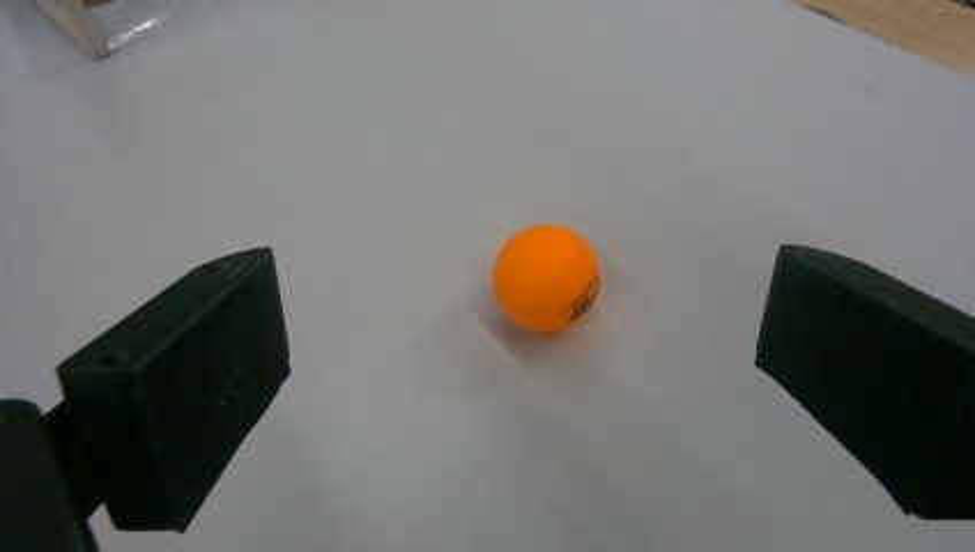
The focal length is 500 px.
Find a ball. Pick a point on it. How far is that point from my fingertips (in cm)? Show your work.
Where the fingertips would meet: pixel (526, 304), depth ≈ 11.2 cm
Ball: pixel (548, 277), depth ≈ 17.5 cm
Forward = object depth − fingertip depth = 17.5 − 11.2 = 6.3 cm
Right of the fingertips ≈ 1.3 cm
Down from the fingertips ≈ -0.6 cm
Total distance = √(forward² + right² + down²) = √(6.3² + 1.3² + (-0.6)²) = 6.5 cm
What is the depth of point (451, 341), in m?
0.201
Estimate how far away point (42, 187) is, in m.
0.262
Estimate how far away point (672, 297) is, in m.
0.204
